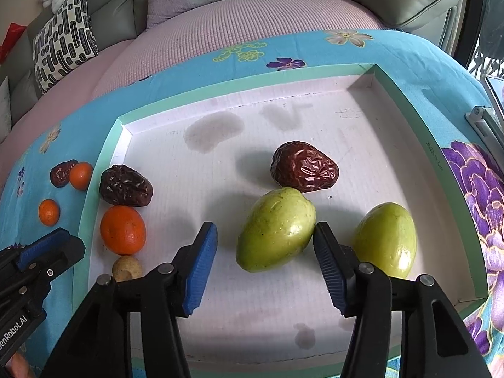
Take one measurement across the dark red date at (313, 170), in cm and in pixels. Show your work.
Physical size ~ 4.5 cm
Endpoints: (272, 157), (337, 178)
Size in the image = sqrt((337 - 272)**2 + (178 - 157)**2) = 68 px
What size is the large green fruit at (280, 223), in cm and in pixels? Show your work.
Physical size ~ 4.9 cm
Endpoints: (259, 271), (296, 189)
Size in the image = sqrt((296 - 259)**2 + (271 - 189)**2) = 90 px
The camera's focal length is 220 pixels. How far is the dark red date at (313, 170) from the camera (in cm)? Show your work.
Depth = focal length * physical size / size in the image = 220 * 4.5 / 68 = 14.6 cm
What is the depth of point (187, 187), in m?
0.171
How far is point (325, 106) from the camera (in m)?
0.198
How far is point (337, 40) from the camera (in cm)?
27.3
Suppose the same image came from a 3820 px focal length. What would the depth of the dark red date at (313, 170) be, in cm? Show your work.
Depth = focal length * physical size / size in the image = 3820 * 4.5 / 68 = 252.8 cm
